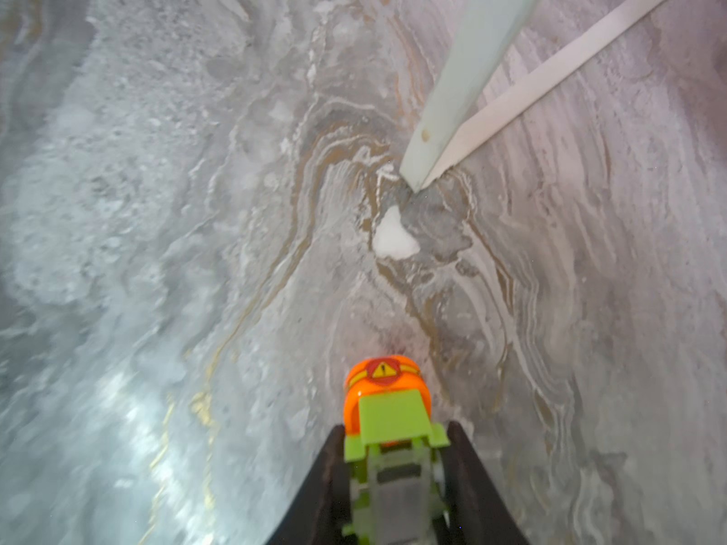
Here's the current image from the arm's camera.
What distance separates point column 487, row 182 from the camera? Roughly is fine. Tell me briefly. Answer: The depth of point column 487, row 182 is 13 centimeters.
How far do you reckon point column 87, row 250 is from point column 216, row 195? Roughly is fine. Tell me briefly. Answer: The distance of point column 87, row 250 from point column 216, row 195 is about 5 centimeters.
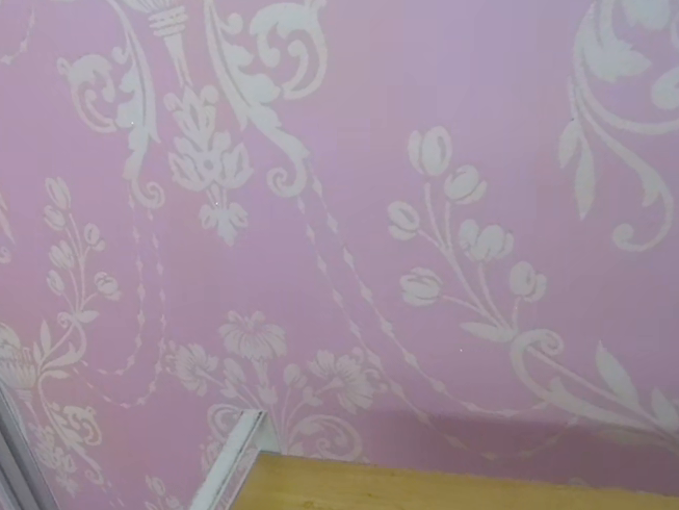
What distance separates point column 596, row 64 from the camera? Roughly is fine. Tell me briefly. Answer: The depth of point column 596, row 64 is 35 centimeters.
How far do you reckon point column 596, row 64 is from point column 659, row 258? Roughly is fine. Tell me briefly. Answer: The distance of point column 596, row 64 from point column 659, row 258 is about 9 centimeters.
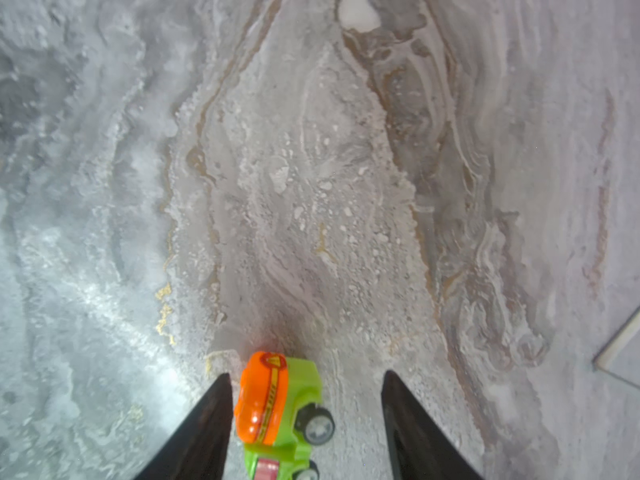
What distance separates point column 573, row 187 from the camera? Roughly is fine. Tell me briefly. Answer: The depth of point column 573, row 187 is 17 centimeters.
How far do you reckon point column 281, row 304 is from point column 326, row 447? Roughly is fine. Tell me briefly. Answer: The distance of point column 281, row 304 from point column 326, row 447 is about 8 centimeters.
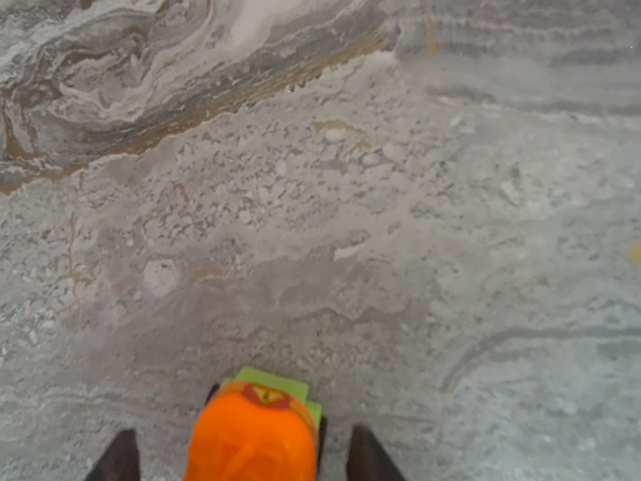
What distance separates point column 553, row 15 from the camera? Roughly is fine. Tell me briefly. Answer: The depth of point column 553, row 15 is 12 centimeters.
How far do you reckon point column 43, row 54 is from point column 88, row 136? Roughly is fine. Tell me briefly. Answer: The distance of point column 43, row 54 from point column 88, row 136 is about 3 centimeters.
